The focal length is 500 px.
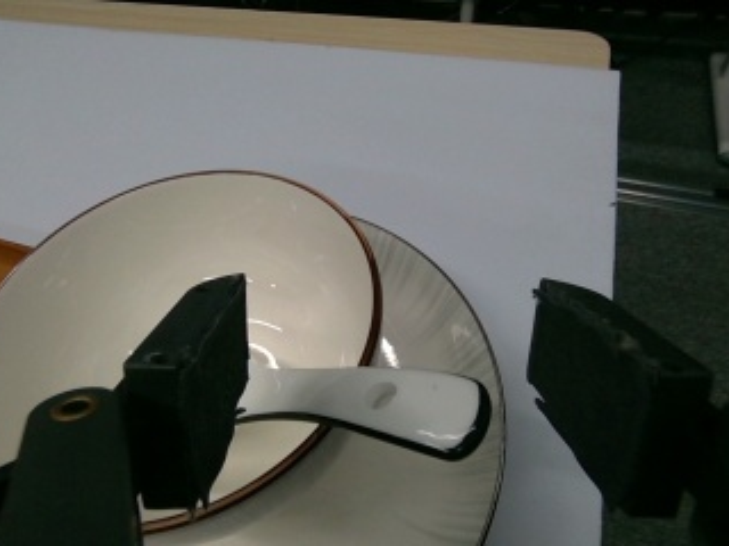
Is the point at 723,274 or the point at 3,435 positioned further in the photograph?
the point at 723,274

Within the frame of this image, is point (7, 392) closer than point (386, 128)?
Yes

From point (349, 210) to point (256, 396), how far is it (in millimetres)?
153

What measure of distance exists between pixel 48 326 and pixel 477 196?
0.634 ft

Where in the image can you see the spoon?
[395,403]

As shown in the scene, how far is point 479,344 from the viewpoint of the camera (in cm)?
16.8

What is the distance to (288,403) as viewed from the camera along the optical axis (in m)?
0.118

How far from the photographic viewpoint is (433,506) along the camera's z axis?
0.154 m

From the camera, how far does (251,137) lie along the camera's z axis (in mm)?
295

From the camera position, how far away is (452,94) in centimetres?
30.9

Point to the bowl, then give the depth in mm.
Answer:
(119, 308), 164 mm

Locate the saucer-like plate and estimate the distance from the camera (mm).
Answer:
(429, 331), 177 mm

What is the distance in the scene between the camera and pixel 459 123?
0.290m

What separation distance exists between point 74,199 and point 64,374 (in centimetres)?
16.4

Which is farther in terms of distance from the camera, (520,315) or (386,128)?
(386,128)

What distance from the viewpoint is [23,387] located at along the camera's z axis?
5.13 inches

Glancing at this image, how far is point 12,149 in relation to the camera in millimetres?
307

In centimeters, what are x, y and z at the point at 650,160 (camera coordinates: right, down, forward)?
(73.0, -28.9, 129.7)

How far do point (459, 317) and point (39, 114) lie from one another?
0.325m

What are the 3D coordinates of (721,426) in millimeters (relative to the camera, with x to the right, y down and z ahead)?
(45, 20, 65)
